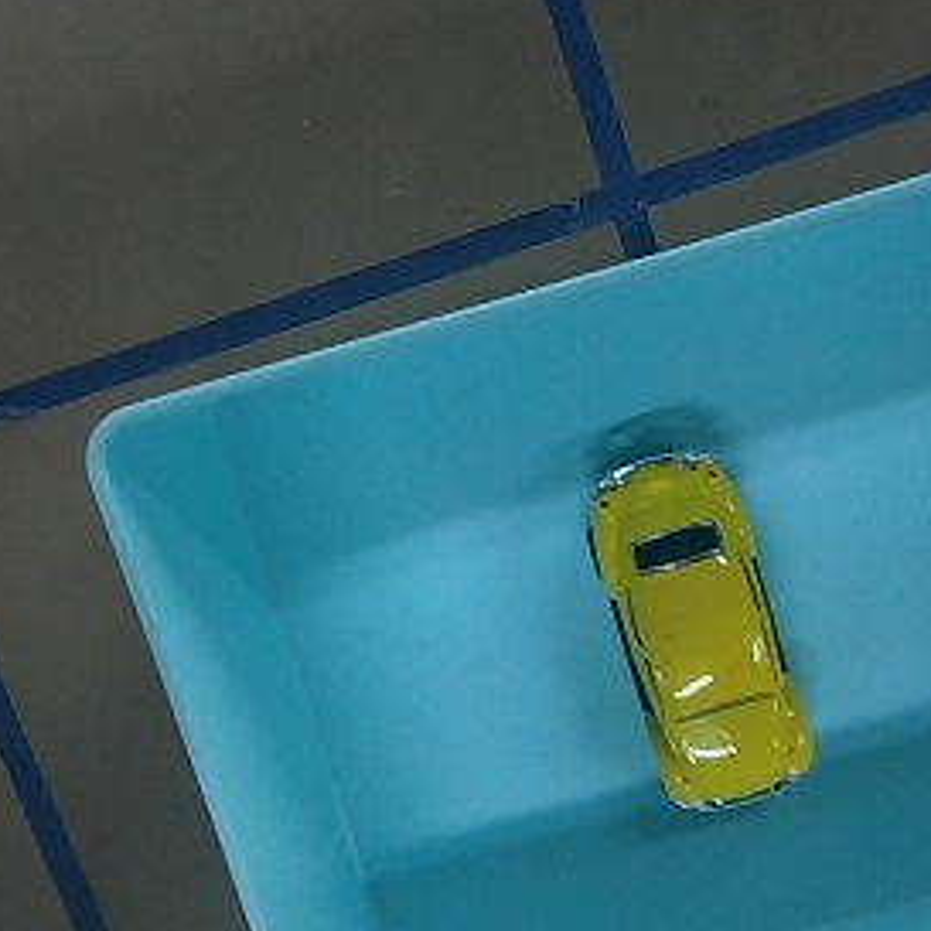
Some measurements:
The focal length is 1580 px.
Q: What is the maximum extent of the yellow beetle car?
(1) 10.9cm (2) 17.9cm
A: 1
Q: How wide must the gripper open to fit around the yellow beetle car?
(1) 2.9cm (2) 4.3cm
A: 2
